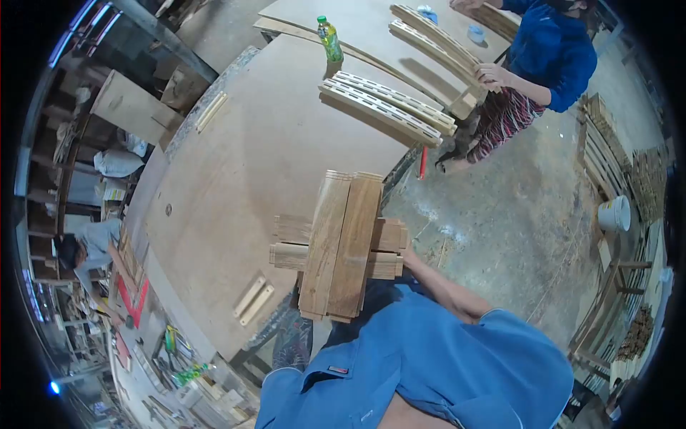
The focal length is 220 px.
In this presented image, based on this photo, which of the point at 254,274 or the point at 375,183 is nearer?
the point at 375,183

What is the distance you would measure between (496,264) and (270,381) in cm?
160.4

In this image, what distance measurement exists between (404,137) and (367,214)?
40.0cm

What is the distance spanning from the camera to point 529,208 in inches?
51.70

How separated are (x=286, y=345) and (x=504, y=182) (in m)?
1.73

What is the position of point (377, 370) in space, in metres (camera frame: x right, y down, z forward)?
(0.036, 0.194, 0.223)

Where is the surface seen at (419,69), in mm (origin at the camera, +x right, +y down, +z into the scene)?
(252, -520, 622)

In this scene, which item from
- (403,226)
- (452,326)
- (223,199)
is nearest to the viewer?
(452,326)

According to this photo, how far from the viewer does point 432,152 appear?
4.683 feet

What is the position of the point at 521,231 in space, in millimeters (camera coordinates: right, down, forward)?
(1348, 120, 1303)

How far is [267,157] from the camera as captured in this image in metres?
0.69

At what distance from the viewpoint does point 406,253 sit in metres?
0.51

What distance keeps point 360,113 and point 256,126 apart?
395 mm

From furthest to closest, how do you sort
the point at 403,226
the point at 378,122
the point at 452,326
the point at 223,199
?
the point at 223,199 → the point at 378,122 → the point at 403,226 → the point at 452,326

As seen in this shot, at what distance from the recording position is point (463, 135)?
146.6cm

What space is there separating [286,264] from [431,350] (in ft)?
0.90

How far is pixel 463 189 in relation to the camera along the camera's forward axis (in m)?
1.40

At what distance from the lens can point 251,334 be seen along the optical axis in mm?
645

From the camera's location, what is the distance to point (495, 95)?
804 millimetres

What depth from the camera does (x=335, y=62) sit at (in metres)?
0.71

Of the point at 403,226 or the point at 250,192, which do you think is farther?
the point at 250,192

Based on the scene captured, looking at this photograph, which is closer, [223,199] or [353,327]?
[353,327]

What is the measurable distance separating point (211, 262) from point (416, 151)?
0.82 m
